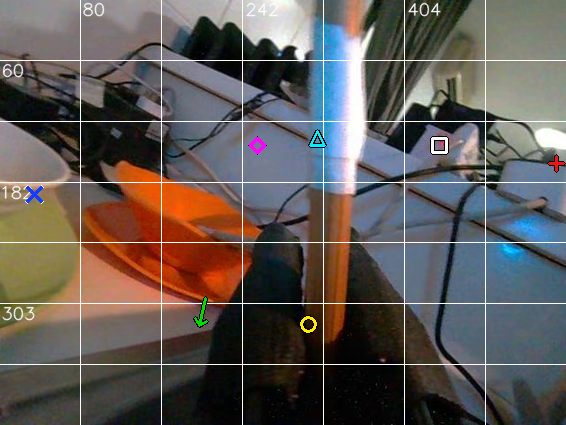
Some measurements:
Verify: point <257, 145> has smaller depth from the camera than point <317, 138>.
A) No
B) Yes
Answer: A)
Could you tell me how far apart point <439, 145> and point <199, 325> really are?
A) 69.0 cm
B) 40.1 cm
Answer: B)
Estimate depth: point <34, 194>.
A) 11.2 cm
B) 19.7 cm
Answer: B)
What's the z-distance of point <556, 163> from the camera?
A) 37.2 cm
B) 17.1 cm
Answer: A)
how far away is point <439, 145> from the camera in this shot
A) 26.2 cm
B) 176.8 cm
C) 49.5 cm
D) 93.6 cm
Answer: C)
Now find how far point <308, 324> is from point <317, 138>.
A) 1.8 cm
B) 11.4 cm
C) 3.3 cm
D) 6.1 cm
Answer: C)
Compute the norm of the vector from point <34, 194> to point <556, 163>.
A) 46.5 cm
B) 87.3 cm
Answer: A)
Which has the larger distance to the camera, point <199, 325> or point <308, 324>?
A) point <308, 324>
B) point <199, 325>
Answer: B)
